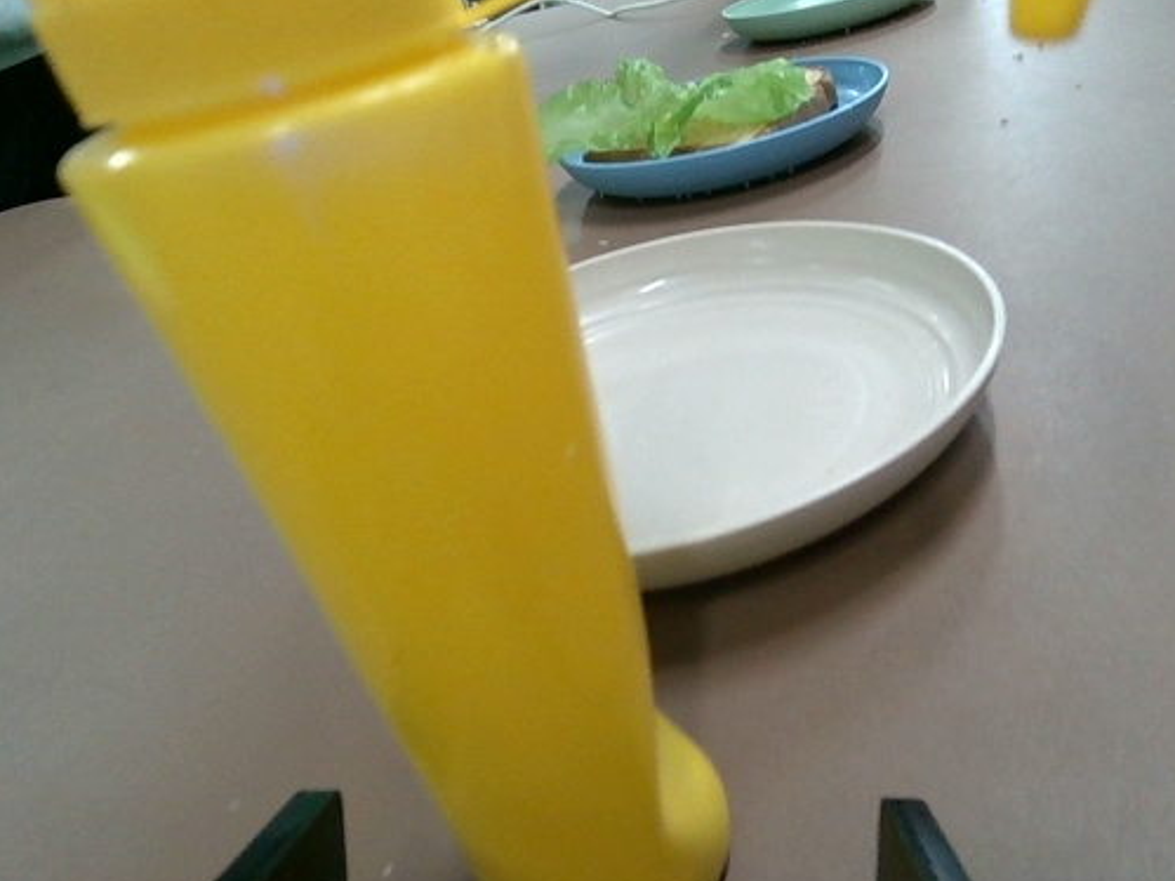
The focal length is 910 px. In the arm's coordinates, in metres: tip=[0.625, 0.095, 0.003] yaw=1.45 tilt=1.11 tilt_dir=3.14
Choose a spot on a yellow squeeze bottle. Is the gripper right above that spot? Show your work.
Yellow squeeze bottle: pixel (415, 458)
Where the gripper would land: (629, 837)
Gap right in the image ≈ 0.007 m, after correcting for the viewing angle (in raw pixels, the point is left of the landing spot)
Gap up in the image ≈ -0.025 m, after correcting for the viewing angle (in raw pixels, the point is above the landing spot)
Image right, in the arm's axes = (cos(yaw), sin(yaw)) = (cos(1.45), sin(1.45)) = (0.121, 0.993)
Image up, in the arm's axes = (-sin(yaw), cos(yaw)) = (-0.993, 0.121)
Move = gap right × image right + gap up × image up = 0.007 × (0.121, 0.993) + (-0.025) × (-0.993, 0.121) = (0.026, 0.004) m
Target = tip + move = (0.625, 0.095) + (0.026, 0.004) = (0.651, 0.099) m
Distance to move = √(0.026² + 0.004²) = 0.026 m
Lined up (within 0.02 m)? 0.026 ≥ 0.02, so no
